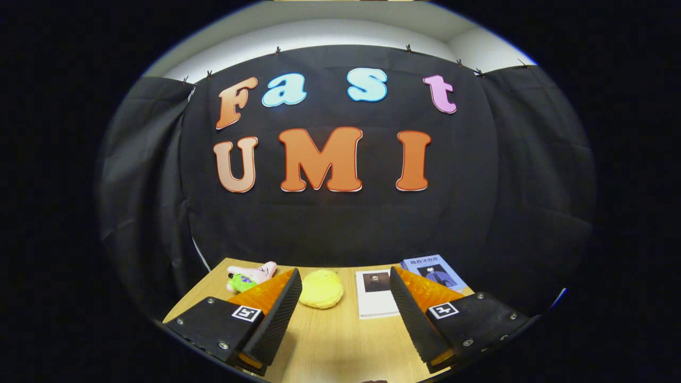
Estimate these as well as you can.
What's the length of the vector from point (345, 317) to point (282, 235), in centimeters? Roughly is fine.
53 cm
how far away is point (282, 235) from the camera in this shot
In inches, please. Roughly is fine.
31 in
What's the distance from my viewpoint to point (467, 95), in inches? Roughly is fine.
23 in
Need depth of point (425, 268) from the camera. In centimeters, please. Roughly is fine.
50 cm
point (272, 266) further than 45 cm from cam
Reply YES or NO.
YES
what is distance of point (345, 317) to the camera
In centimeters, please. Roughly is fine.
41 cm
